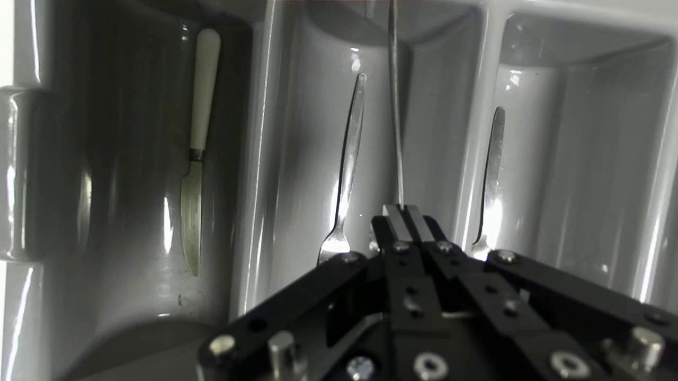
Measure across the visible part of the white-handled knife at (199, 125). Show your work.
Real size ≈ 19.0 cm
Endpoints: (186, 262), (209, 28)
Size in pixels = √((209 − 186)² + (262 − 28)²) = 235 px
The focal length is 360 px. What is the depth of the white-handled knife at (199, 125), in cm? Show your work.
Depth = focal length × real size / size in pixels = 360 × 19.0 / 235 = 29.1 cm
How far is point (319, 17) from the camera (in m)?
0.252
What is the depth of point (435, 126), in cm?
25.8
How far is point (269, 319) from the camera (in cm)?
9.2
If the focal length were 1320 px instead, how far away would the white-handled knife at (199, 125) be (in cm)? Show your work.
Depth = focal length × real size / size in pixels = 1320 × 19.0 / 235 = 106.7 cm
